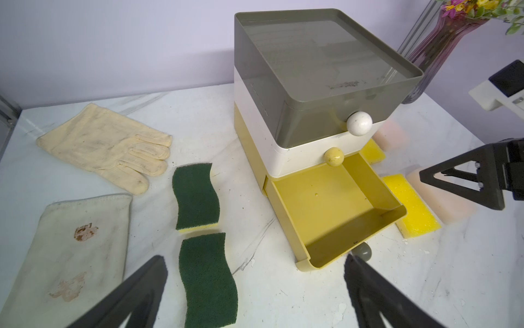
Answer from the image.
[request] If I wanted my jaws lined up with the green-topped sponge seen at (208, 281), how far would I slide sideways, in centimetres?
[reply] left 6.9
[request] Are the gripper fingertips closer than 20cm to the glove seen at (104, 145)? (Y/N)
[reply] N.
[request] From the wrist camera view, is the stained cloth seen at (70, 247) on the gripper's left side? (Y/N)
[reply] Y.
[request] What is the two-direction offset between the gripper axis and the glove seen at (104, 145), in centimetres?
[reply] left 31.2; down 5.5
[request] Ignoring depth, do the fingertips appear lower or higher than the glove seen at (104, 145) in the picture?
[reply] Lower.
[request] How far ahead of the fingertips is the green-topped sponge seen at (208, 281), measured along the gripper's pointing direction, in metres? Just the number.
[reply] 0.098
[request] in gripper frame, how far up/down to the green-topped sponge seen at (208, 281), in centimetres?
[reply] down 17.2
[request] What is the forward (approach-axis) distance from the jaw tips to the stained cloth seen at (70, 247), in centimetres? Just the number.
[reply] 13.1
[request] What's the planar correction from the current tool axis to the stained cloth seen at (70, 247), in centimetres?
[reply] left 28.2; down 14.7
